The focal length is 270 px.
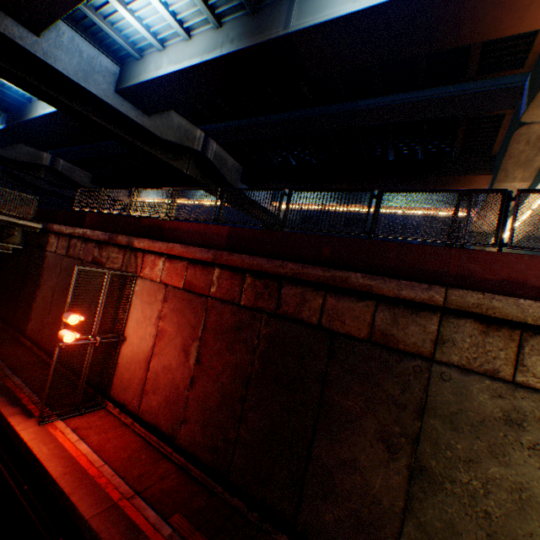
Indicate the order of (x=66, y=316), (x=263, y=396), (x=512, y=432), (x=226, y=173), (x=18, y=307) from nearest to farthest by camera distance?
1. (x=512, y=432)
2. (x=263, y=396)
3. (x=66, y=316)
4. (x=18, y=307)
5. (x=226, y=173)

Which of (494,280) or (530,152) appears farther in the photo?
(530,152)

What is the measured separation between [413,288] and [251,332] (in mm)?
4201

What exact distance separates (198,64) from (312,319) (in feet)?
37.7

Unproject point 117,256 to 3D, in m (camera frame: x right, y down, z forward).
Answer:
(-6.29, -0.58, 11.16)

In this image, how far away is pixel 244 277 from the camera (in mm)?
7836

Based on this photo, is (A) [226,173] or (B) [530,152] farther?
(A) [226,173]

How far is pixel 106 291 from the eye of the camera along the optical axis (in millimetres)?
9430

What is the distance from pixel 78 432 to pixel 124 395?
5.51 feet

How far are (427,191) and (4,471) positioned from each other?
42.7ft

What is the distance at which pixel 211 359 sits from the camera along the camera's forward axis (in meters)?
8.07

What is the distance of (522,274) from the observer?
4.98 metres

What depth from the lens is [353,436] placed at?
5.86 metres

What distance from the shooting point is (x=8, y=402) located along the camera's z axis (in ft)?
29.4

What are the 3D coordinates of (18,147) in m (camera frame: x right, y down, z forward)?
(-28.49, -13.89, 30.55)

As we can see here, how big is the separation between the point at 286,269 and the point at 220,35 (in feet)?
33.7

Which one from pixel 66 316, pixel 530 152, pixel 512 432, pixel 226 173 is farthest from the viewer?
pixel 226 173

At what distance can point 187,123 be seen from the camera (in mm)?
18438

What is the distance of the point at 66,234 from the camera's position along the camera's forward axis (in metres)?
13.7

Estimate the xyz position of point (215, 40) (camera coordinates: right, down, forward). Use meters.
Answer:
(-2.18, -9.21, 10.82)

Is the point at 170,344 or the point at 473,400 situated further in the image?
the point at 170,344

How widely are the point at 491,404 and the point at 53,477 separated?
32.0 feet

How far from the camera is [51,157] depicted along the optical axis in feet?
109
